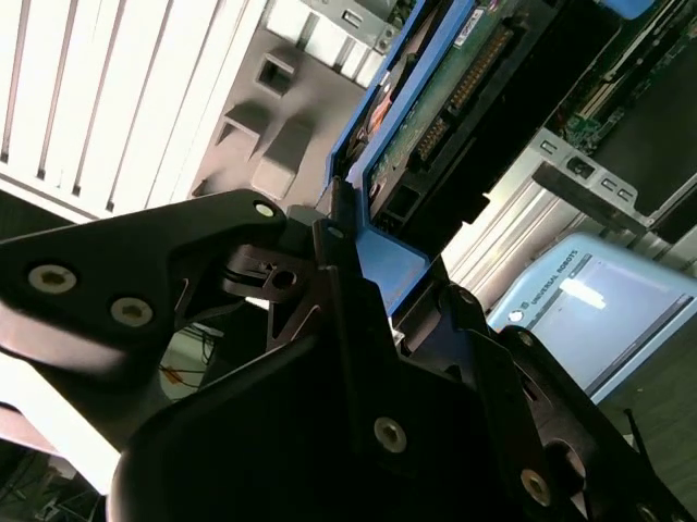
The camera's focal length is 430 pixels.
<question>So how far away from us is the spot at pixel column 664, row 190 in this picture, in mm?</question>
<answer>308 mm.</answer>
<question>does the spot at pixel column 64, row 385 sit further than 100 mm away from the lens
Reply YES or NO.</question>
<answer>NO.</answer>
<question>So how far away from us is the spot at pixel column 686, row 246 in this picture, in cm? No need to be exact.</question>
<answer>51 cm.</answer>
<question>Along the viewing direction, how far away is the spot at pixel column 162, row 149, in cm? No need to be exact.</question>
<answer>47 cm.</answer>
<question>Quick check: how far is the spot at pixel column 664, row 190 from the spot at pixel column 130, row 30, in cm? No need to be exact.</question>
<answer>48 cm.</answer>
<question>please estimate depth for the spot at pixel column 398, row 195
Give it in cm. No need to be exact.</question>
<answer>13 cm.</answer>
